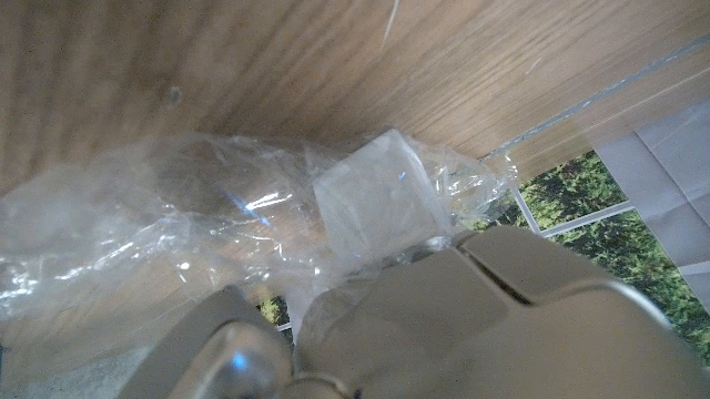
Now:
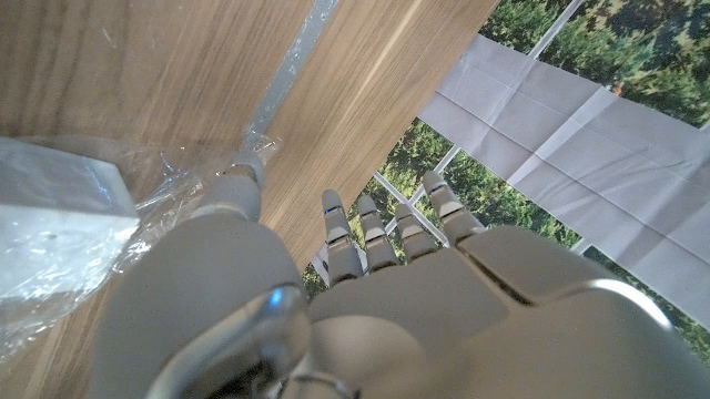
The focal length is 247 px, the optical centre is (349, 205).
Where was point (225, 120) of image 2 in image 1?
[499, 137]
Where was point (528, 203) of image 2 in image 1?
[692, 300]
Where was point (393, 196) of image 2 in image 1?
[524, 219]
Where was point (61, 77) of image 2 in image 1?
[471, 94]
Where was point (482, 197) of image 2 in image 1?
[635, 269]
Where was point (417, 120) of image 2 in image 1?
[593, 154]
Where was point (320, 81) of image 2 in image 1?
[585, 114]
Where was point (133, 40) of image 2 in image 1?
[540, 69]
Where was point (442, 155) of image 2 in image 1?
[606, 204]
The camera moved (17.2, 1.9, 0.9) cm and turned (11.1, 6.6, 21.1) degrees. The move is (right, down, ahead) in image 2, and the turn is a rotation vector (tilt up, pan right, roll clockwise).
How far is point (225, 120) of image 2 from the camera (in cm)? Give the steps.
Same point in image 1: (499, 137)
Lens distortion: small
Corrected for the turn = (499, 137) rotated by (-11.1, -6.6, -21.1) degrees = (435, 149)
Parallax in x = 435 − 225 = 210 px
Pixels from centre = 435 − 349 = 86 px
Depth = (focal length × move right − pixels from centre × move ahead) / parallax = (247 × 17.2 − 86 × 0.9) / 210 = (4248.4 − 77.4) / 210 = 4171 / 210 = 19.9 cm
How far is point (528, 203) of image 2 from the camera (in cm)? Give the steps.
Same point in image 1: (692, 300)
Lens distortion: small, but non-square pixels can throw off triangulation
Estimated depth ≈ 34.1 cm
